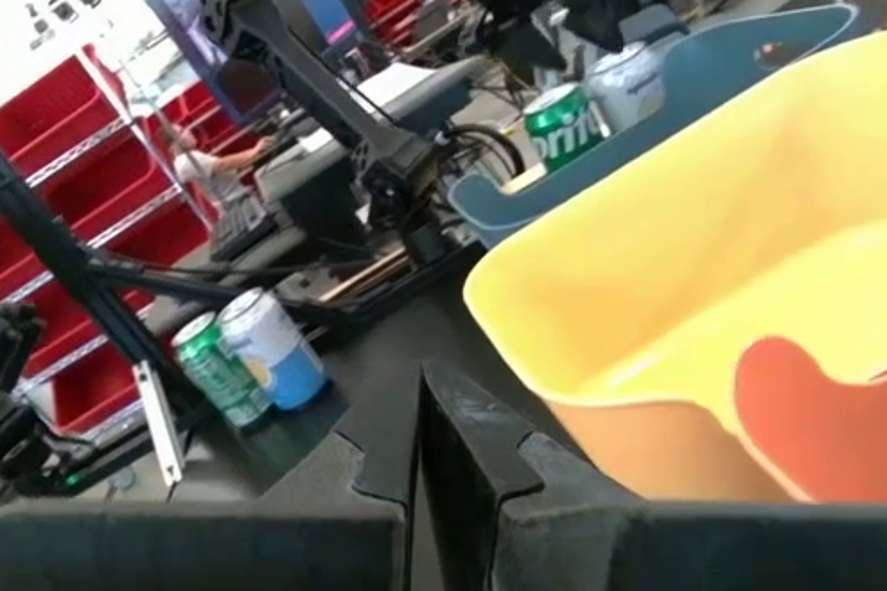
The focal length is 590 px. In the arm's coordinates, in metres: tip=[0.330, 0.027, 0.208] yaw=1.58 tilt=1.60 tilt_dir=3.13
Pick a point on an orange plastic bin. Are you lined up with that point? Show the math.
Orange plastic bin: pixel (742, 239)
Where the gripper would land if lowered straight down: below the image
Offset right in the image ≈ 0.176 m
Offset up in the image ≈ 0.261 m
Image right, in the arm's axes = (cos(yaw), sin(yaw)) = (cos(1.58), sin(1.58)) = (-0.009, 1.000)
Image up, in the arm's axes = (-sin(yaw), cos(yaw)) = (-1.000, -0.009)
Move = offset right × image right + offset up × image up = 0.176 × (-0.009, 1.000) + 0.261 × (-1.000, -0.009) = (-0.263, 0.174) m
Target = tip + move = (0.330, 0.027) + (-0.263, 0.174) = (0.067, 0.201) m
Distance to move = √((-0.263)² + 0.174²) = 0.315 m
Lined up (within 0.02 m)? 0.315 ≥ 0.02, so no
